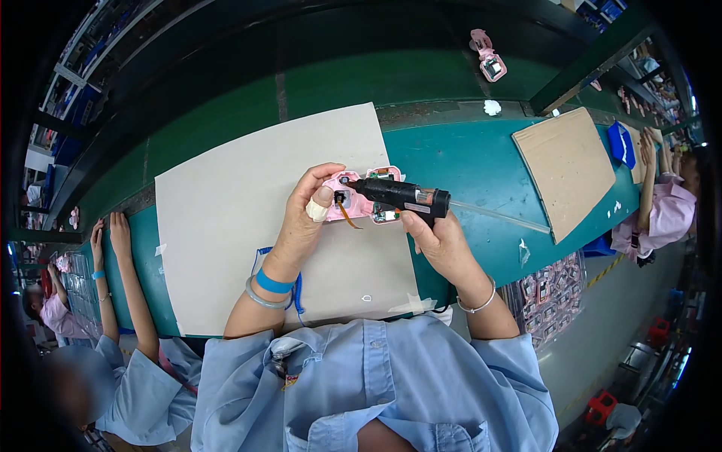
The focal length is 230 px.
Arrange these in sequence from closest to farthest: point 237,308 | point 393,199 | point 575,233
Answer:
point 393,199 < point 237,308 < point 575,233

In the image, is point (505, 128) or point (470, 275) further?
point (505, 128)

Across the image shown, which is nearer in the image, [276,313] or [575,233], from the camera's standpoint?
[276,313]

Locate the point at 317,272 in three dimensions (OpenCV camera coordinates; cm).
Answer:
(-7.1, 8.3, 34.9)

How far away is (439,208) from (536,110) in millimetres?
412

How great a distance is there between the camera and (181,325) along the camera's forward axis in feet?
1.122

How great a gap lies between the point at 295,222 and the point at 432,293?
239 millimetres

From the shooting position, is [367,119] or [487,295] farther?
[367,119]

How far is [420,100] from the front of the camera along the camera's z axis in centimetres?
38.0

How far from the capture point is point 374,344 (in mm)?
246

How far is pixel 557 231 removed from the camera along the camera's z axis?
13.66 inches

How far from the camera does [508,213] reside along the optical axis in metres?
0.358

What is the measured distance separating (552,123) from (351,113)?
464 mm

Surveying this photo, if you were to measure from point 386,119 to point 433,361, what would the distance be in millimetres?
372

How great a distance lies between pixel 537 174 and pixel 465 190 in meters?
0.175

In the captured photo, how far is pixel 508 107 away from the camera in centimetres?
37.7

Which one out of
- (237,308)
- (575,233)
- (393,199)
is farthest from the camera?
(575,233)

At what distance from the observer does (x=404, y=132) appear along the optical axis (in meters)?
0.370

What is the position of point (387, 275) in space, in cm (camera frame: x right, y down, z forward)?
(3.8, 8.7, 35.1)

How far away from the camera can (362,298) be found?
0.347 metres

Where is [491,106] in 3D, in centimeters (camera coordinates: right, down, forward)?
(26.0, -22.9, 37.5)

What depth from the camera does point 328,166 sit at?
28.2cm

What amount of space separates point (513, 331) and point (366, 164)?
361 mm
